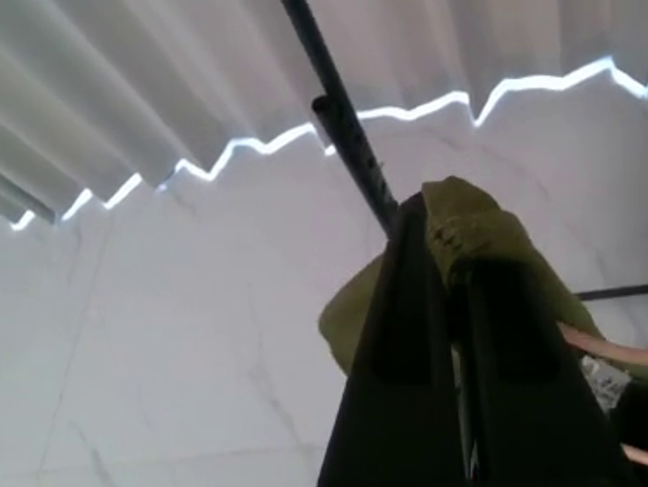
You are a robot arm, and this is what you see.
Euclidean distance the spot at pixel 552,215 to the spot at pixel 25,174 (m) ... 1.42
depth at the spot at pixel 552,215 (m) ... 1.26
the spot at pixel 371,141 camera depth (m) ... 1.55
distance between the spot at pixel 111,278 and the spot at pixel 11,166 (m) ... 0.41
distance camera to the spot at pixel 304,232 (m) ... 1.48
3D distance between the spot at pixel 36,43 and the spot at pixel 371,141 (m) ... 0.82
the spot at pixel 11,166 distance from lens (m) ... 1.65
